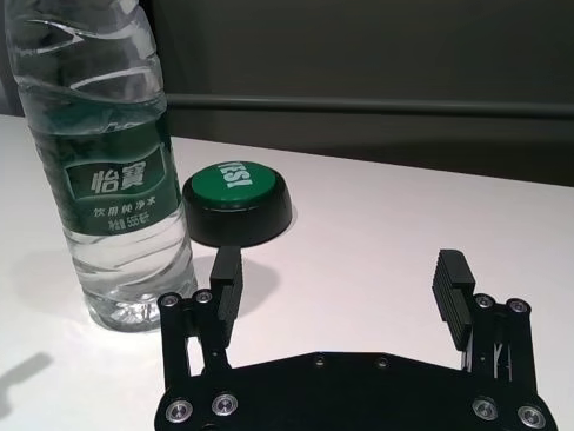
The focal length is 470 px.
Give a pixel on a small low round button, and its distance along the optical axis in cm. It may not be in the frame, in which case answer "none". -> 238,200, 32 cm
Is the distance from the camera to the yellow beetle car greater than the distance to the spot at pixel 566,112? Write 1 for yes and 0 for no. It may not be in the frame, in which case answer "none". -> none
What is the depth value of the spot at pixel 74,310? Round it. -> 28 cm
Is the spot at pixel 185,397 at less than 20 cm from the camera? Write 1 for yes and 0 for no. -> 1
